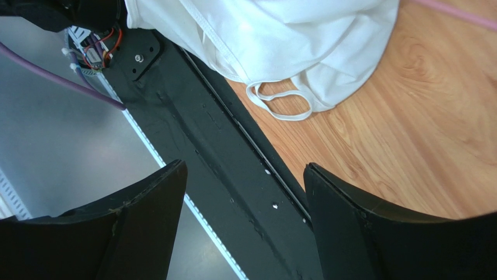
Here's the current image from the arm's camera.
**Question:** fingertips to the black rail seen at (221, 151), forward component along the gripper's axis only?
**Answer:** I'd say 11.0 centimeters.

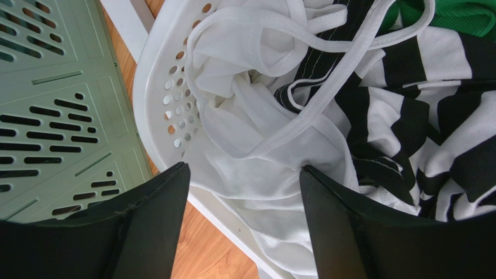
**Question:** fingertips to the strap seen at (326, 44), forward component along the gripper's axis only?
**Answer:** I'd say 4.3 centimeters.

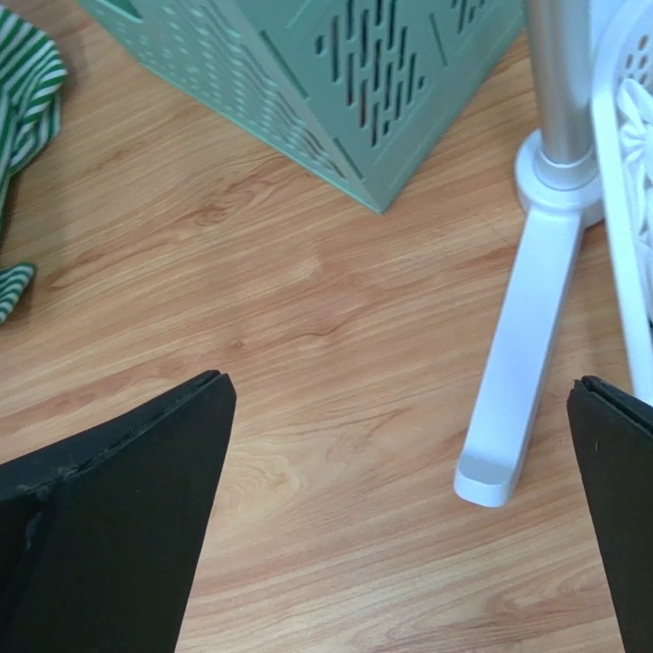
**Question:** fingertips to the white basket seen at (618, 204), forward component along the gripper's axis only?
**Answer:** I'd say 11.3 centimeters.

